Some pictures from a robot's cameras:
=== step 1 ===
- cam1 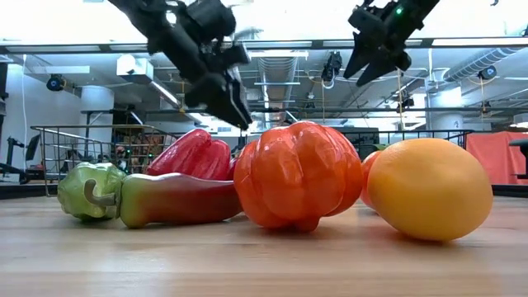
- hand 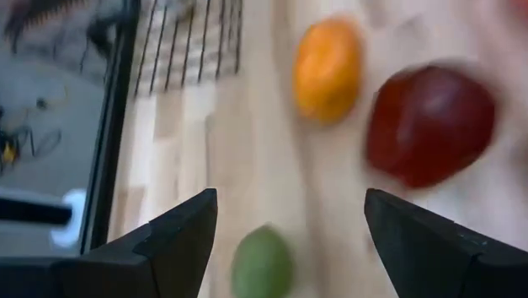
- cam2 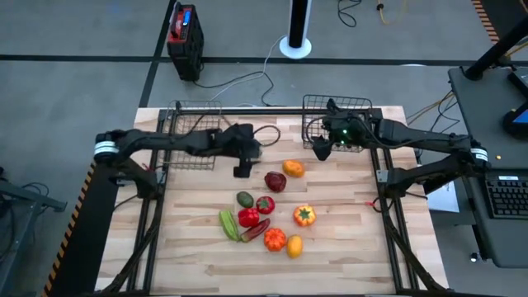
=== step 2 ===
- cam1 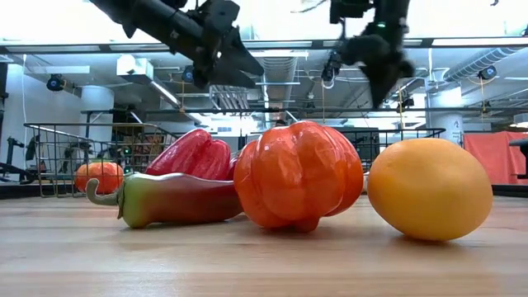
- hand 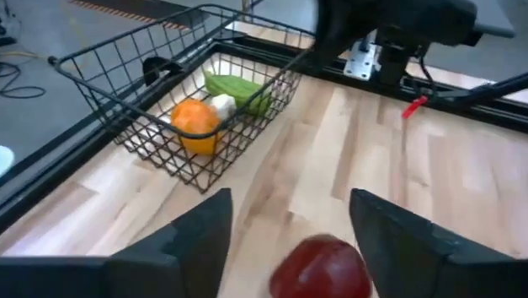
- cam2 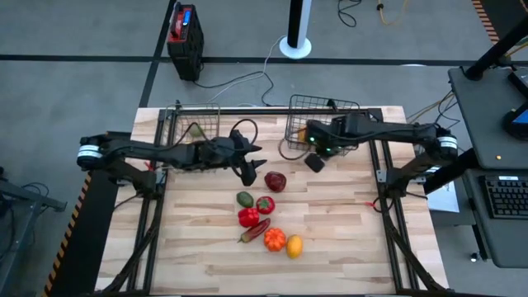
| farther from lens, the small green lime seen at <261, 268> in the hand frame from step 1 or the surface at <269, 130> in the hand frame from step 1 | the surface at <269, 130> in the hand frame from step 1 |
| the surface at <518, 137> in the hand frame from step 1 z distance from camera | 19.4 cm |
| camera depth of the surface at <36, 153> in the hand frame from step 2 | 146.9 cm |
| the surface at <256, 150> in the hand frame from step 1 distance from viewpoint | 27.1 cm |
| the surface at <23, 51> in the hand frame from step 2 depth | 217.5 cm |
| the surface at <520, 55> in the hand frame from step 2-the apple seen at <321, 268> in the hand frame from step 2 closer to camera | the apple seen at <321, 268> in the hand frame from step 2 |
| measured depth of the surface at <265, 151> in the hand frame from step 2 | 40.3 cm |
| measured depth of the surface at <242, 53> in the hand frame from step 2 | 58.2 cm |
